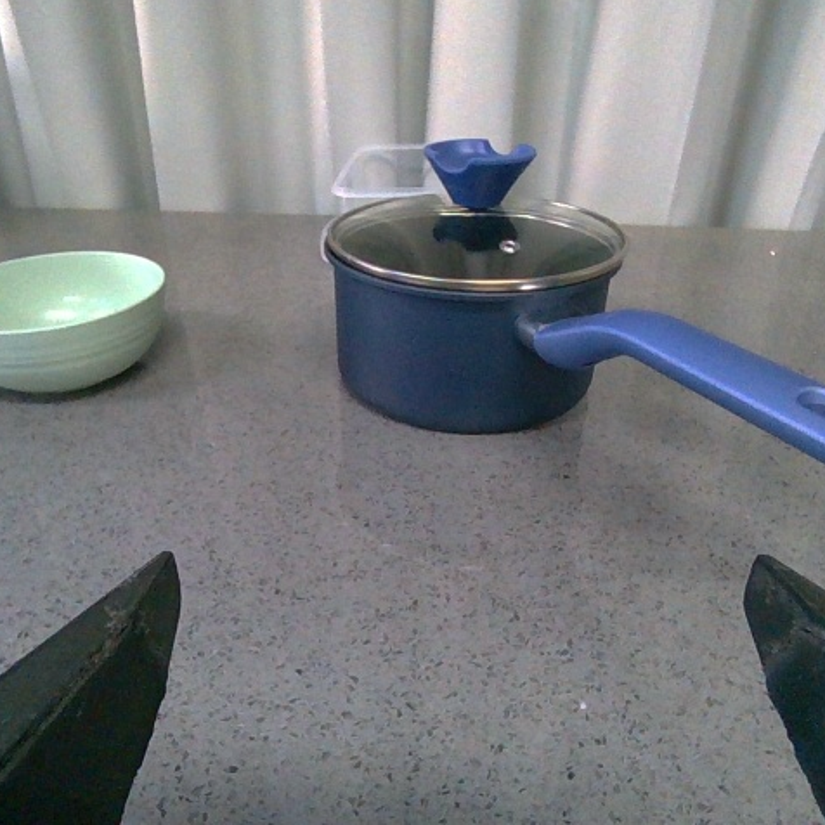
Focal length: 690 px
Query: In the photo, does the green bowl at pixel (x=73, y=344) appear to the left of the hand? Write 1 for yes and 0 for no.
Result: 1
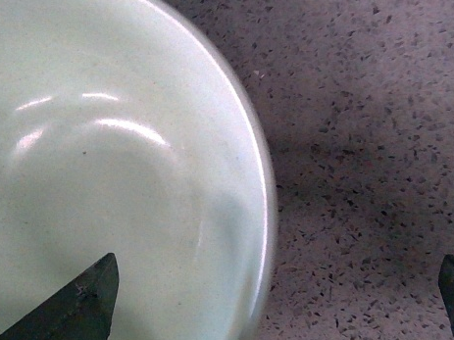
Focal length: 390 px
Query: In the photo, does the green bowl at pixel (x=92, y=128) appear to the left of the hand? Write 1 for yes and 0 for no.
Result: 1
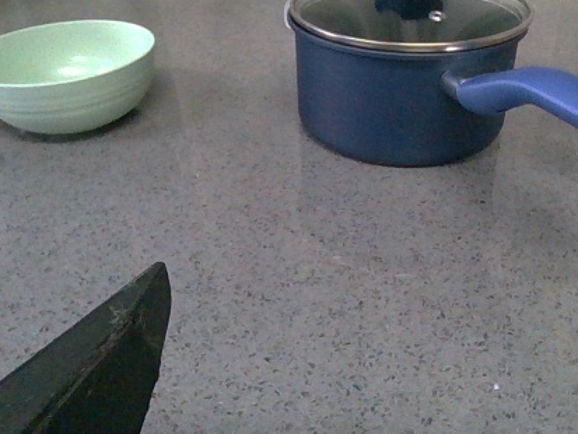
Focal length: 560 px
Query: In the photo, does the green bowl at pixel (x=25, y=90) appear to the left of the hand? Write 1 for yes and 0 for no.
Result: 1
